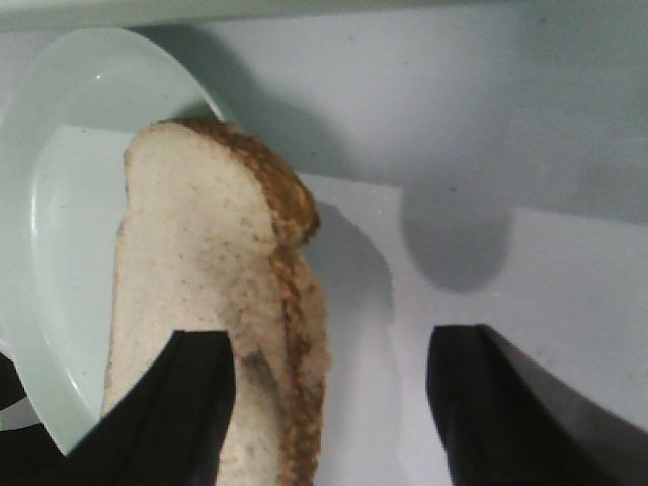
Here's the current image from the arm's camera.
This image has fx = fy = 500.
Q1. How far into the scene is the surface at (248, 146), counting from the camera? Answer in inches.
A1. 5.5 inches.

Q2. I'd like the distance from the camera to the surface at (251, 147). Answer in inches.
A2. 5.4 inches.

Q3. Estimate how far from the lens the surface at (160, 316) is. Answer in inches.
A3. 6.5 inches.

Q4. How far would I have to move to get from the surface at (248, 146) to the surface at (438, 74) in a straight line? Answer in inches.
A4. 2.2 inches.

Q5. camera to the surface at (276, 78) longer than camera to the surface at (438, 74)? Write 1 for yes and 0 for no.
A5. 1

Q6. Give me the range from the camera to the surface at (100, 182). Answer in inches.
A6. 8.7 inches.

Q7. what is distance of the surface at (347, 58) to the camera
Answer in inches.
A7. 5.9 inches.

